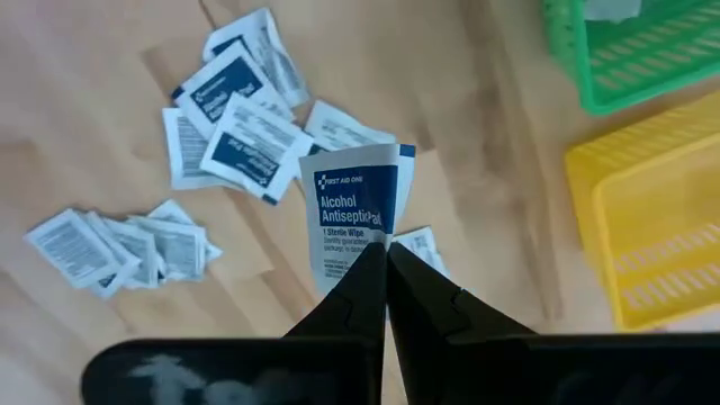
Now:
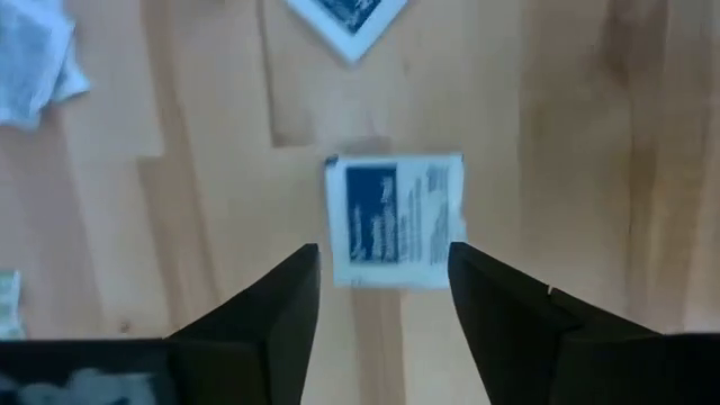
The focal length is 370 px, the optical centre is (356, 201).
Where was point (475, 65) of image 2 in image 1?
[424, 186]
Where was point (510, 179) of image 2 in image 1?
[456, 228]
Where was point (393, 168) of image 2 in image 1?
[397, 241]
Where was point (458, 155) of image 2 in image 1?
[428, 226]
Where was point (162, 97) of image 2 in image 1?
[264, 243]
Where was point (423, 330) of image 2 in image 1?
hidden
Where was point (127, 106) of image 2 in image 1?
[246, 253]
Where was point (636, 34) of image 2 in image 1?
[499, 151]
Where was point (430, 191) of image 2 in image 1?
[418, 245]
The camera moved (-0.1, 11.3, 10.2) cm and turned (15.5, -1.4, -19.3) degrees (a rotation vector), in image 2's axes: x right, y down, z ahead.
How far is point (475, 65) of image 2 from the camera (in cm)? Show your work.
Same point in image 1: (424, 186)
Lens distortion: small
Without the rotation = (424, 186) rotated by (-15.5, 1.4, 19.3) degrees = (420, 312)
Disparity in y = 312 − 65 = 247 px
Pixels from centre = 312 − 201 = 111 px
Depth = (focal length × move down − pixels from centre × move ahead) ÷ disparity = (370 × 11.3 − 111 × 10.2) ÷ 247 = (4181 − 1132.2) ÷ 247 = 3048.8 ÷ 247 = 12.3 cm
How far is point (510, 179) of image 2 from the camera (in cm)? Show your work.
Same point in image 1: (456, 228)
Lens distortion: small
Without the rotation = (456, 228) rotated by (-15.5, 1.4, 19.3) degrees = (440, 369)
Disparity in y = 369 − 179 = 190 px
Pixels from centre = 369 − 201 = 168 px
Depth = (focal length × move down − pixels from centre × move ahead) ÷ disparity = (370 × 11.3 − 168 × 10.2) ÷ 190 = (4181 − 1713.6) ÷ 190 = 2467.4 ÷ 190 = 13.0 cm
